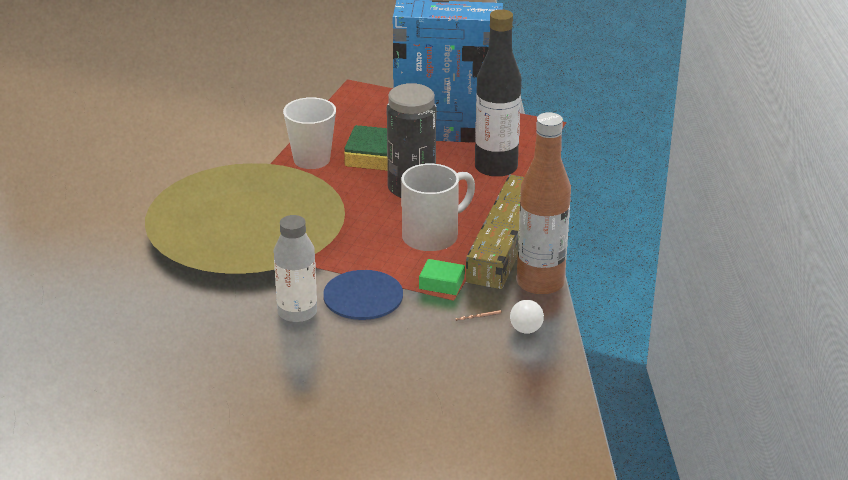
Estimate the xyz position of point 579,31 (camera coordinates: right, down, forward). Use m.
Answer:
(0.453, -0.608, 4.491)

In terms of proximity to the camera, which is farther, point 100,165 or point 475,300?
point 100,165

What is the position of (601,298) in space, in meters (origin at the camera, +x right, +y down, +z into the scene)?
(0.394, 0.130, 3.416)

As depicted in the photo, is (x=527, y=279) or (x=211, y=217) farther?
(x=211, y=217)

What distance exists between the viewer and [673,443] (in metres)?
2.98

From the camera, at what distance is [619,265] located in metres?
3.52

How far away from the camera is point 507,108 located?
205.8 centimetres

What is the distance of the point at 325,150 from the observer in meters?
2.12

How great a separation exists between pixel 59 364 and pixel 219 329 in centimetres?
19.0

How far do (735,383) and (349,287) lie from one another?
0.87 m

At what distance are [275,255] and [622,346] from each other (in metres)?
1.60

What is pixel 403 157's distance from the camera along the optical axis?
202.5 centimetres

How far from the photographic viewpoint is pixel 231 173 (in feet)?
6.88

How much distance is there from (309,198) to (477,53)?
1.009 ft

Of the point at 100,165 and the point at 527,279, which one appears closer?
the point at 527,279

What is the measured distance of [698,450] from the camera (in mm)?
2780

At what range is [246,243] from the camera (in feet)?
6.48
